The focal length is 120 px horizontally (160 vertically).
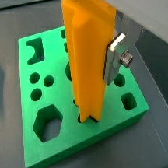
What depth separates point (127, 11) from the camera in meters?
0.07

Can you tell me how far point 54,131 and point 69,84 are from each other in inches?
3.19

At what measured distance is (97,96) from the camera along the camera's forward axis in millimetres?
174

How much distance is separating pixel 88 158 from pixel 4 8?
0.47 metres

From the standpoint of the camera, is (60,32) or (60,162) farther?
(60,32)

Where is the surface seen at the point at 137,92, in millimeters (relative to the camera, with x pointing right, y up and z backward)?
(108, -12, -242)

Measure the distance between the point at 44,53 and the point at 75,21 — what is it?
0.20 m

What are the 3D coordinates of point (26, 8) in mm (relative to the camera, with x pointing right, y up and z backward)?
(-207, 205, -440)

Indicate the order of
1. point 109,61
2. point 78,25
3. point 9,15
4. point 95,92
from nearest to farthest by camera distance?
1. point 78,25
2. point 109,61
3. point 95,92
4. point 9,15

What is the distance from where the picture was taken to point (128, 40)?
0.330 ft

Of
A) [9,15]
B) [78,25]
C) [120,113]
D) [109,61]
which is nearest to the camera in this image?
[78,25]

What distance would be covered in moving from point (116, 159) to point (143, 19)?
22.1cm

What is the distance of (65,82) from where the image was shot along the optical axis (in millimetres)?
252

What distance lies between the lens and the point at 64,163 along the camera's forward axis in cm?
23.4

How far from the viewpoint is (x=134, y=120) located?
0.25m

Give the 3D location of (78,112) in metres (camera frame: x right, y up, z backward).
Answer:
(-0.011, -0.039, -0.225)

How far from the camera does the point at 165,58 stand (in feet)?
0.91

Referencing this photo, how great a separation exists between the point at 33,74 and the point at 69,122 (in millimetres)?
116

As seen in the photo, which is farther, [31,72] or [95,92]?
[31,72]

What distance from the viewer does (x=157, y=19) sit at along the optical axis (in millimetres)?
62

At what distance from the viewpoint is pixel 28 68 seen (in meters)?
0.27

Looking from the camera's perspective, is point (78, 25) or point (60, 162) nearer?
point (78, 25)

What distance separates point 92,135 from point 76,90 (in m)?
0.07
